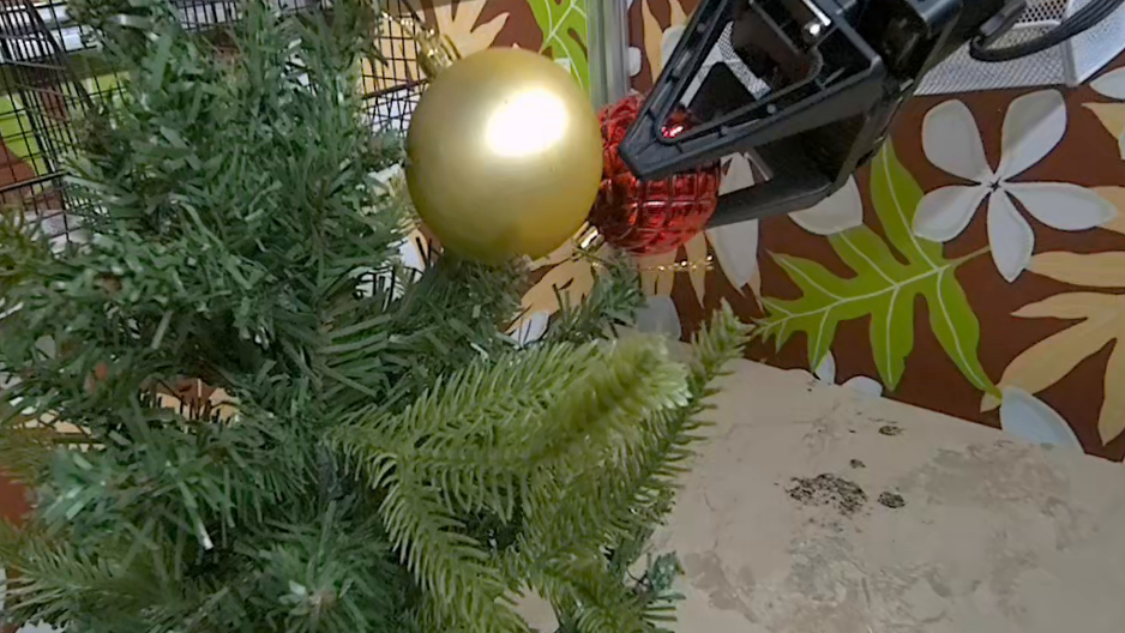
Query: Looking at the shiny gold ornament at (x=504, y=150), how wide is it?
Result: 2.1 inches
Query: distance camera the shiny gold ornament at (x=504, y=150)
Result: 8.4 inches
Query: How far is the shiny gold ornament at (x=504, y=150) from the faceted red ornament at (x=656, y=215)?
Result: 3.6 inches
